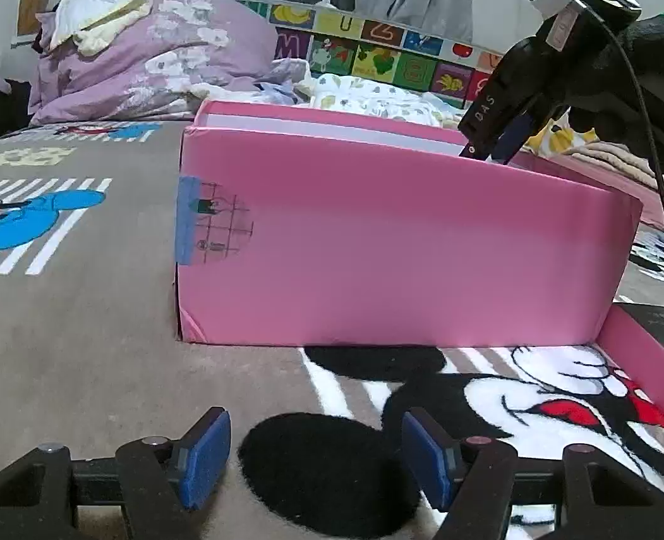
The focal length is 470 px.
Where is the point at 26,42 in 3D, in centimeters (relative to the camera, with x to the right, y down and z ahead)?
(-113.8, -88.9, 136.1)

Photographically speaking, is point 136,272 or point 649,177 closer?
point 136,272

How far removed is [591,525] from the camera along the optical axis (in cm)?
5.9

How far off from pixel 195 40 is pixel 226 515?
49.26 inches

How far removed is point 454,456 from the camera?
10.0 cm

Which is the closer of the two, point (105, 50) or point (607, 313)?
point (607, 313)

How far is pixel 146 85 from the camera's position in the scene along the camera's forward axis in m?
1.05

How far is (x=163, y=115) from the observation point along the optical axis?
1.09 meters

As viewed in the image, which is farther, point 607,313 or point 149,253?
point 149,253

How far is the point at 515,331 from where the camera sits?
27.9 centimetres

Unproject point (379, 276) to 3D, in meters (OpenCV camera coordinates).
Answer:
(0.024, 0.003, 0.242)

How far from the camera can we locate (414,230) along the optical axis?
23.5 centimetres

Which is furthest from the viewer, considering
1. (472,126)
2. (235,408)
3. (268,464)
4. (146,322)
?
(472,126)

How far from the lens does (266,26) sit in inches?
56.97

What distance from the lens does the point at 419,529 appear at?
0.481 ft

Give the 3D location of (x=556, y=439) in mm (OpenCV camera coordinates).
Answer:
(111, 81, 202)

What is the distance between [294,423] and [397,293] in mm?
93

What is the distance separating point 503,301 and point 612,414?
94 mm

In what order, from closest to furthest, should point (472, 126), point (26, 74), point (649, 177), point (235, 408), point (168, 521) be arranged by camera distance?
point (168, 521)
point (235, 408)
point (472, 126)
point (649, 177)
point (26, 74)

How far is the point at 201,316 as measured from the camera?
0.754 feet

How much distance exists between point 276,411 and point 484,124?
0.710 feet

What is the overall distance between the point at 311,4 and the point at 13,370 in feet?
5.83

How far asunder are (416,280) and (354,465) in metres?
0.11
